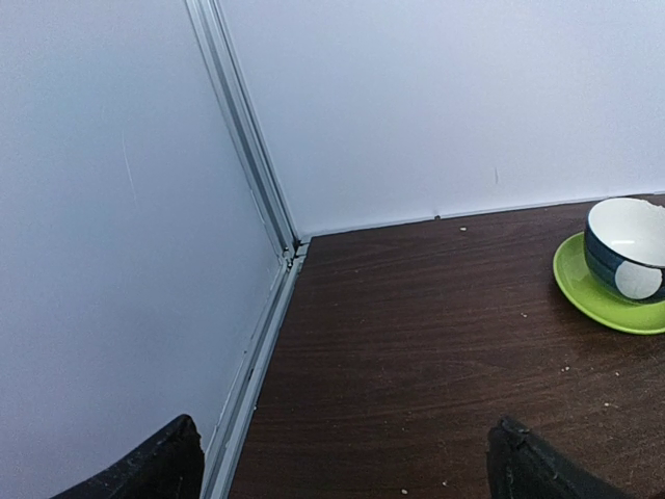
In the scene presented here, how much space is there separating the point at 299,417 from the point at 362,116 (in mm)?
347

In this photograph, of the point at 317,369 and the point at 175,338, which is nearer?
the point at 175,338

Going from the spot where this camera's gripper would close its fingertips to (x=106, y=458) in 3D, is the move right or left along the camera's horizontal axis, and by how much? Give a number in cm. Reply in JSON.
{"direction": "left", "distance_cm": 14.7}

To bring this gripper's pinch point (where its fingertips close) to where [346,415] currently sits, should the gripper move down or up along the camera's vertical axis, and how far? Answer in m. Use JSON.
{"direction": "down", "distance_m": 0.064}

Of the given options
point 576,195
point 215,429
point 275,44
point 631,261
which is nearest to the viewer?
point 631,261

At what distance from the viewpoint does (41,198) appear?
5.99 inches

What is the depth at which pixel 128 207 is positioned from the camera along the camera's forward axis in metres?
0.228

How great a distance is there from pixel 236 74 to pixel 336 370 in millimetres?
368

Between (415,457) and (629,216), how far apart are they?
0.982 feet

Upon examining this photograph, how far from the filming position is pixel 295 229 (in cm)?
51.6

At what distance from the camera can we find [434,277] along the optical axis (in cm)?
35.4

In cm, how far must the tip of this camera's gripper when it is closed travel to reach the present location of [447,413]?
16.3

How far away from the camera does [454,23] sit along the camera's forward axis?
0.332 meters

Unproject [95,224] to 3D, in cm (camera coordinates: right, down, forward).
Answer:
(-16.6, -2.4, 19.5)

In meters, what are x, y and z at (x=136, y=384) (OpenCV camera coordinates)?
(-0.143, 0.087, 0.206)

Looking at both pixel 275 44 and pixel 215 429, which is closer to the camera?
pixel 215 429

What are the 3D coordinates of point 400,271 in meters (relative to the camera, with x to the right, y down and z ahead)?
(0.064, 0.013, 0.376)

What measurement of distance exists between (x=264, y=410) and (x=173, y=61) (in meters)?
0.345

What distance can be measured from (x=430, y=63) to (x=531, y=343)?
12.87 inches

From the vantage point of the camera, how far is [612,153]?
37.7 centimetres

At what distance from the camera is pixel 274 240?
1.583 feet

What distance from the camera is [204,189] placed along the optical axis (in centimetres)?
33.5

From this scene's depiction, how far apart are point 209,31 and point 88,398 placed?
1.321 ft

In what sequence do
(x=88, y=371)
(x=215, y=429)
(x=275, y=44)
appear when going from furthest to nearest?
(x=275, y=44), (x=215, y=429), (x=88, y=371)

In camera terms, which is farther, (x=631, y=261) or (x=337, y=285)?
(x=337, y=285)

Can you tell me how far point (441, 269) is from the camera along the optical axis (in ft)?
1.184

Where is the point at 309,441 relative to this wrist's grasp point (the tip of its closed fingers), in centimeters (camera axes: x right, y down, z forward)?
(-2.5, 8.0, 14.1)
